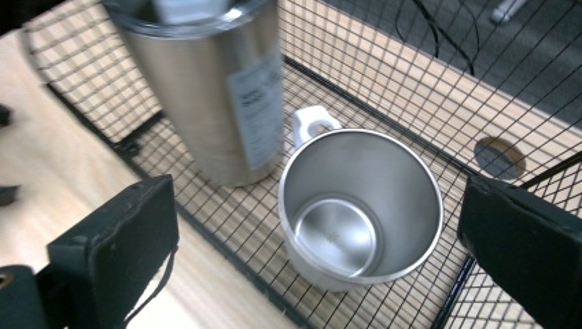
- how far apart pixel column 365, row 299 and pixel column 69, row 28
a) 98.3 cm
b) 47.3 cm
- b
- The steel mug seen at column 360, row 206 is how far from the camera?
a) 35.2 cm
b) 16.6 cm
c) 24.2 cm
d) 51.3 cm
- c
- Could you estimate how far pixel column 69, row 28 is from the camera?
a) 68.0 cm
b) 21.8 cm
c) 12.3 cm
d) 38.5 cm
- d
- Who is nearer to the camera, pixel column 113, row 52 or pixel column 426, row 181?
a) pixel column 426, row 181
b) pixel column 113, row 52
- a
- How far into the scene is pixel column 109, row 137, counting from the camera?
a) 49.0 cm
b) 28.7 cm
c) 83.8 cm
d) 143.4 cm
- b
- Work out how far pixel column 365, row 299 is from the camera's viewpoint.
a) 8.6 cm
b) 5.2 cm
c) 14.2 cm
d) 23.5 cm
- d
